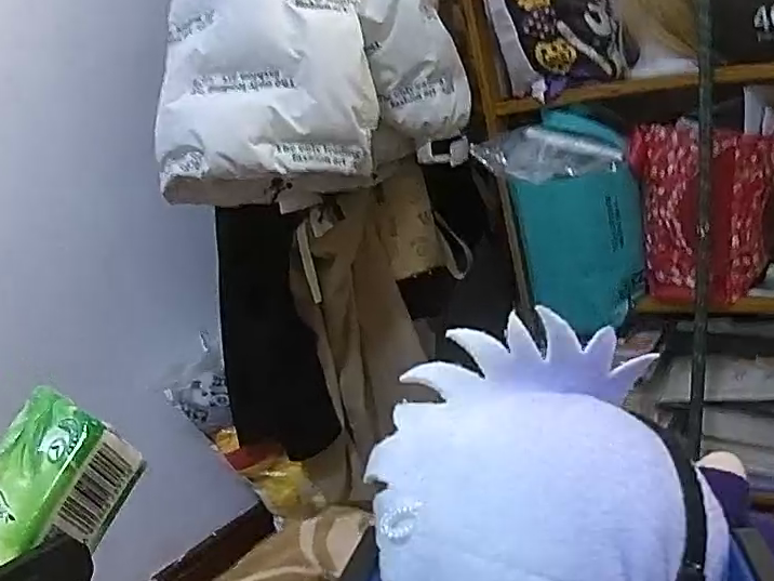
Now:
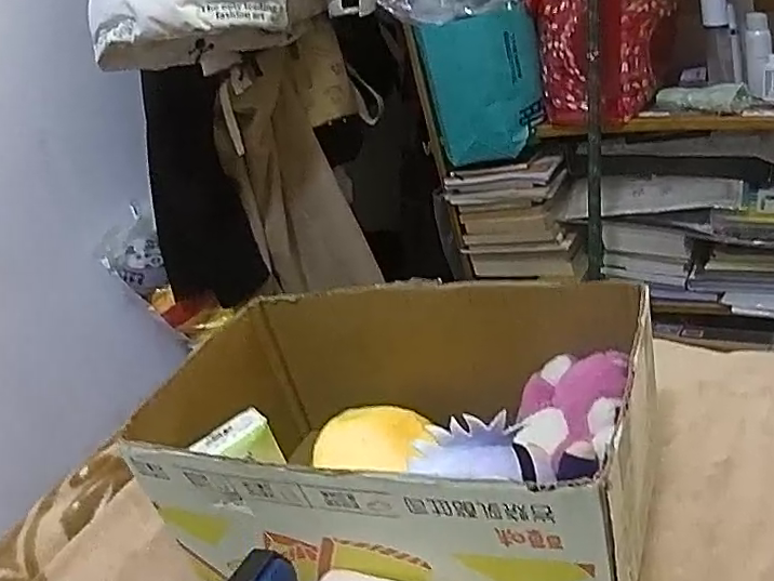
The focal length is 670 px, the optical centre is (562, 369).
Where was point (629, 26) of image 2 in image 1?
[741, 196]
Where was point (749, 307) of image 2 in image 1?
out of view
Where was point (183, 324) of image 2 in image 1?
[246, 468]
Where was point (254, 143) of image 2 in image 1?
[332, 291]
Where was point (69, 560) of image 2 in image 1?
out of view
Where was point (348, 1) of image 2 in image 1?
[438, 148]
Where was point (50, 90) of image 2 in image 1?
[121, 202]
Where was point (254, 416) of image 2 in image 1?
out of view
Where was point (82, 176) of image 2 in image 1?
[150, 298]
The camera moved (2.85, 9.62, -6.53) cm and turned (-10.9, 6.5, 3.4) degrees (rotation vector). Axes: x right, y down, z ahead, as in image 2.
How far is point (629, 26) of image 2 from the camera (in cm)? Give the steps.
In image 1: (741, 196)
Lens distortion: too large to triangulate
Depth ~ 88.6 cm
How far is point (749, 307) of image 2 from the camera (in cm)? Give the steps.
In image 1: out of view, so can't triangulate
Depth ~ 107.8 cm
